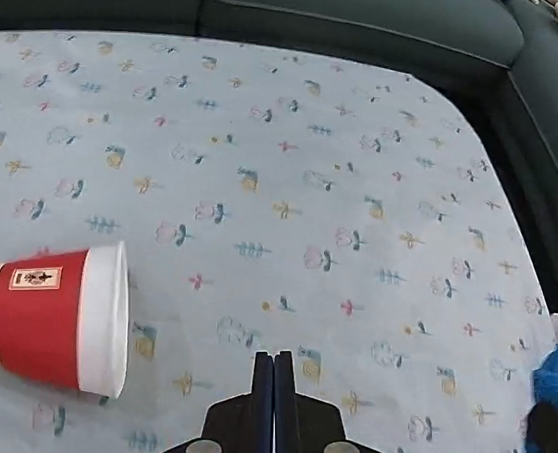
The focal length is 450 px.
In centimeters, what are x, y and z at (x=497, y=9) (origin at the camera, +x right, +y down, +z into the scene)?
(50.4, -50.9, 85.2)

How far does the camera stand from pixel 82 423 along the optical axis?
20.3cm

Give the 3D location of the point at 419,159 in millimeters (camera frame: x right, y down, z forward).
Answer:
(127, -62, 388)

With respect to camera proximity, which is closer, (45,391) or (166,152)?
(45,391)

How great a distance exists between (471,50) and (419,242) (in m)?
0.721

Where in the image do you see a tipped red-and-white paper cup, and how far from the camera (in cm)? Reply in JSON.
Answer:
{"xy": [48, 321], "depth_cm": 18.3}

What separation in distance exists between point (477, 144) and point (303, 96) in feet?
0.635

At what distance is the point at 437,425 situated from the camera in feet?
0.833

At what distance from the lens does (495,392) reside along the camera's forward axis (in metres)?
0.278

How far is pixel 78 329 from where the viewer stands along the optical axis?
0.184 meters

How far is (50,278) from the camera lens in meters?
0.191

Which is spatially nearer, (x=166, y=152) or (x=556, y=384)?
(x=556, y=384)

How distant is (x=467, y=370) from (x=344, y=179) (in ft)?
0.566

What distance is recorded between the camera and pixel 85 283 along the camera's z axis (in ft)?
0.626

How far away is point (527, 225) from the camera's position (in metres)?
0.957

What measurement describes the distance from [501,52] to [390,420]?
0.907m

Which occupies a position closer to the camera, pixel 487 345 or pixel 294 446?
pixel 294 446

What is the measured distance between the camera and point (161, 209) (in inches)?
11.39
